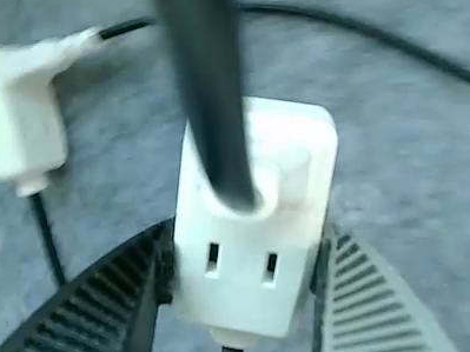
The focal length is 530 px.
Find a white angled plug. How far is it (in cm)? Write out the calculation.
Pixel: (13, 120)
Edges: (28, 45), (50, 170)
Span in pixels = sqrt((50 - 28)^2 + (170 - 45)^2) = 127 px
Actual span ≈ 4.7 cm
Distance from the camera = focal length * actual span / span in pixels = 530 * 4.7 / 127 = 19.6 cm
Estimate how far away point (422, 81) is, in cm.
16.2
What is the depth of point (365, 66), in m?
0.168
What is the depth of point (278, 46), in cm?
17.8
